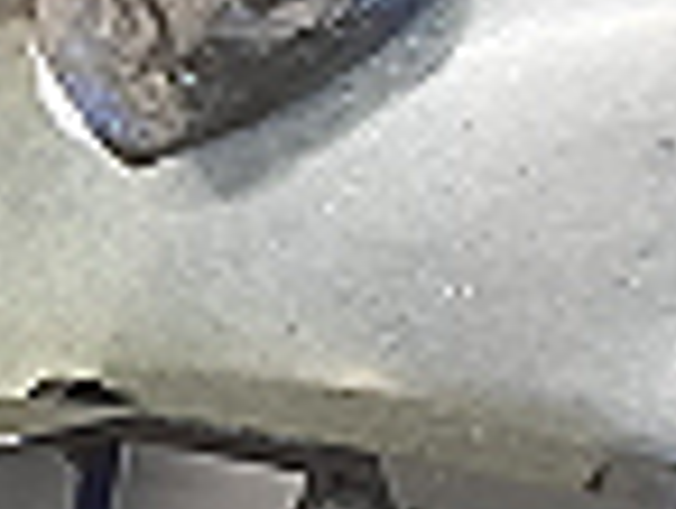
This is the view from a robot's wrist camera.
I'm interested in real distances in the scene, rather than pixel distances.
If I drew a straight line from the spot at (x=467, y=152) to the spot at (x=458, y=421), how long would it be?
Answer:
My estimate is 24.4 cm.
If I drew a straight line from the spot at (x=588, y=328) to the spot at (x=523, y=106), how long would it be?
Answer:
My estimate is 20.0 cm.
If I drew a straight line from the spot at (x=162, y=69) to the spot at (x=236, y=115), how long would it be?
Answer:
My estimate is 8.2 cm.
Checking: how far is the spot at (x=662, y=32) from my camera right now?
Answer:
About 73.3 cm from the camera.
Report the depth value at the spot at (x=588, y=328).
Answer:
The depth is 74.4 cm.
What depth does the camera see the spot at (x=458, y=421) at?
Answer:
78.3 cm from the camera.
